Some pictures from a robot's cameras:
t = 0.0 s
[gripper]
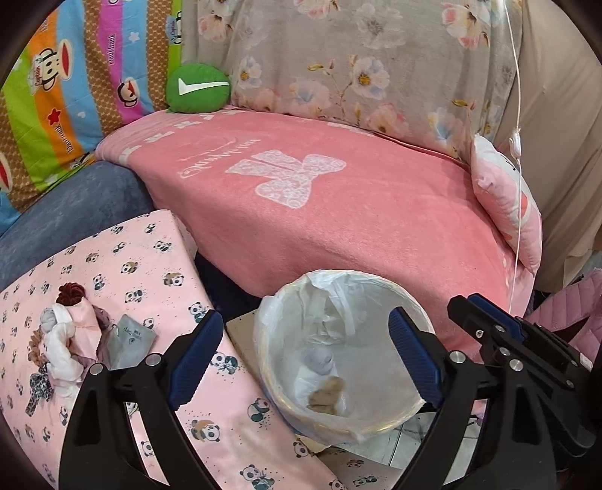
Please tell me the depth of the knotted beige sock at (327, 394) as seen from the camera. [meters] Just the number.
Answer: 0.41
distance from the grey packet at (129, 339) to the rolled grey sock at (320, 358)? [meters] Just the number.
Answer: 0.37
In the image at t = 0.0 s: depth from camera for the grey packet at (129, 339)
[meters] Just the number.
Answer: 0.23
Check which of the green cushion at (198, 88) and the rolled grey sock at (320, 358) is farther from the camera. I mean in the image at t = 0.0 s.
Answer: green cushion
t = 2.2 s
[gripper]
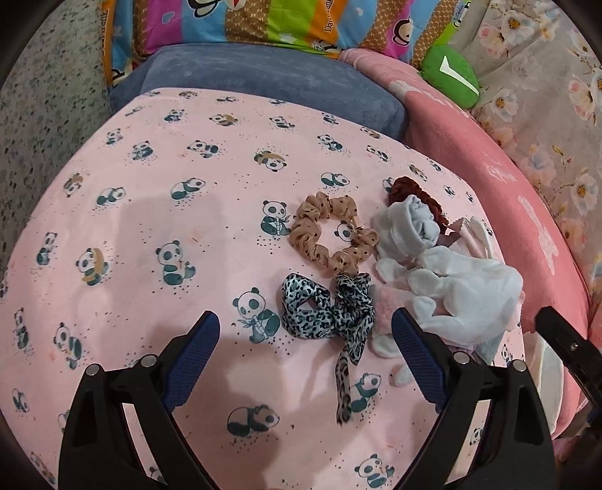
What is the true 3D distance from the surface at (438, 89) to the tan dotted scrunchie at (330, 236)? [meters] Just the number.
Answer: 1.13
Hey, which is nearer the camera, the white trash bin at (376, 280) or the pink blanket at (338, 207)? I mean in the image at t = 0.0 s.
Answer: white trash bin
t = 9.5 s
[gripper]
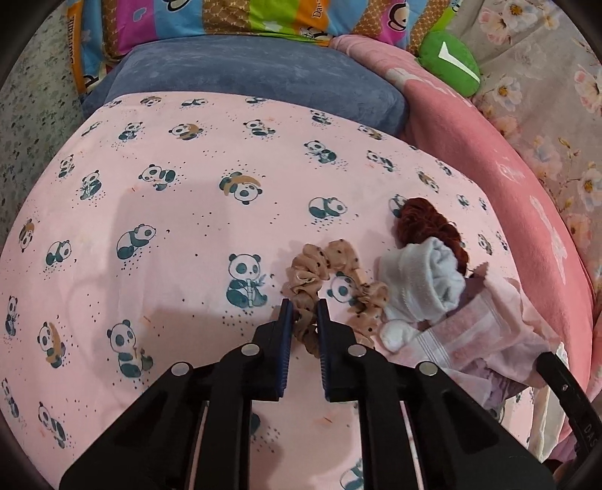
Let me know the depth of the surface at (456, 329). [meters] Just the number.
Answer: 0.12
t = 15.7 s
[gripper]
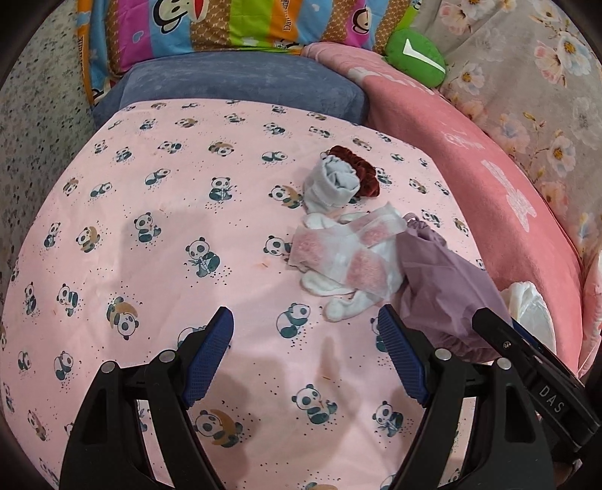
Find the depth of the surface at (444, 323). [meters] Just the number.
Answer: 0.14
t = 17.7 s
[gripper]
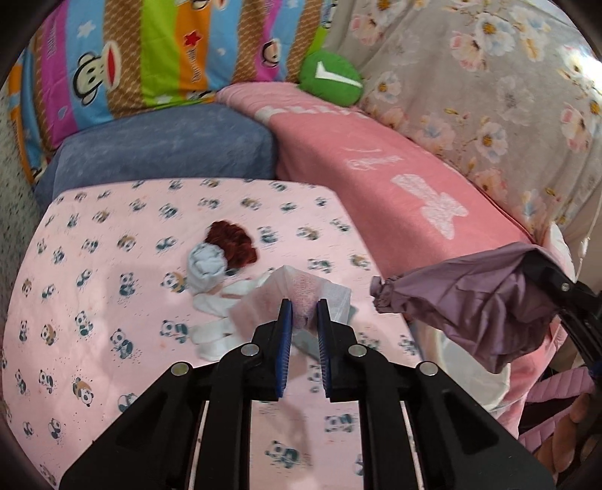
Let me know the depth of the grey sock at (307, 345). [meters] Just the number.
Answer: 0.25
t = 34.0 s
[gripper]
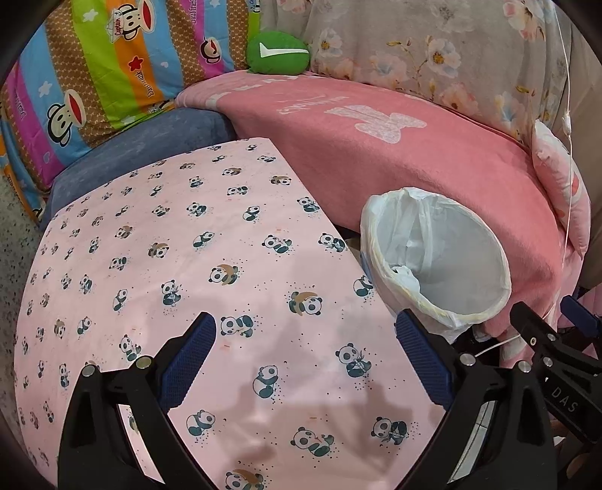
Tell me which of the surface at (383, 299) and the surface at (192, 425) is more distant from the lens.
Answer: surface at (383, 299)
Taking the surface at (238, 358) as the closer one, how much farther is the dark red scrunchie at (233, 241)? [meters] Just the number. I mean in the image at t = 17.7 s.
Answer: 0.23
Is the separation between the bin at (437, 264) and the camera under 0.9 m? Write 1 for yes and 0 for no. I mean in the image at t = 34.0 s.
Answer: 1
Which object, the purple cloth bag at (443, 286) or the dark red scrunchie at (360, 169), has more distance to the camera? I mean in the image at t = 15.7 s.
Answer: dark red scrunchie
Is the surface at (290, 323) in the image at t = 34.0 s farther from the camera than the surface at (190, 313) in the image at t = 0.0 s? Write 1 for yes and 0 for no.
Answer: 0
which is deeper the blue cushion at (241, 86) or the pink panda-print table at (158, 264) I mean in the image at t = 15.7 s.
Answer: blue cushion
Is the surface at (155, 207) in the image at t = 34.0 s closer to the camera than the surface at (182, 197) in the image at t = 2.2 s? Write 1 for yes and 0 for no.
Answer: 0
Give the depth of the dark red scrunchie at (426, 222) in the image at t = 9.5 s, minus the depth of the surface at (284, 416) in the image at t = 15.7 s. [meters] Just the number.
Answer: 0.04
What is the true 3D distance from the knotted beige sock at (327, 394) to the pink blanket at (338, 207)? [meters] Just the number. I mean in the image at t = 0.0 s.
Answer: 0.38
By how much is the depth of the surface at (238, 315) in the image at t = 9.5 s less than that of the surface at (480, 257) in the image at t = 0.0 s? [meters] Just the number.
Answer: 0.26
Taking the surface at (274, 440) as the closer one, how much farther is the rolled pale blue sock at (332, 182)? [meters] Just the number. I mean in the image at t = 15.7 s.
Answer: 0.09
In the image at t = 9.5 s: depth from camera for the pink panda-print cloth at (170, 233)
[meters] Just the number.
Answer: 0.14
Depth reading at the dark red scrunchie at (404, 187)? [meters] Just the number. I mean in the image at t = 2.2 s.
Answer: 0.23
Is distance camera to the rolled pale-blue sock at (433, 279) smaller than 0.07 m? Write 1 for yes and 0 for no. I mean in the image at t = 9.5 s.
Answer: 0
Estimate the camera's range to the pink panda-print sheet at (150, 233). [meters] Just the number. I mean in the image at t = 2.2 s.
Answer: 0.15
